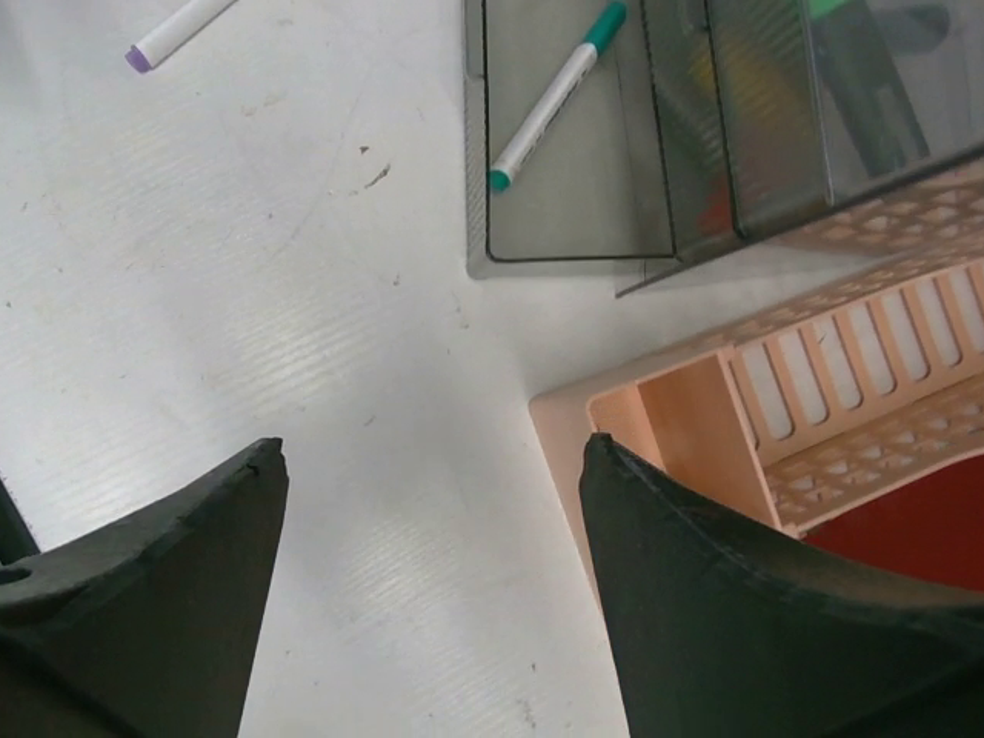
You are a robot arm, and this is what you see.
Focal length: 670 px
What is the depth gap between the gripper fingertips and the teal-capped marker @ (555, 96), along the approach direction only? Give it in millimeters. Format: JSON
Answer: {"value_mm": 249}
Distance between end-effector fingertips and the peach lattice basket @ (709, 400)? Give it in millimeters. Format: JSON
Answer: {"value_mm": 187}
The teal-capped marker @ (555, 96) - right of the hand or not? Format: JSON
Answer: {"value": true}
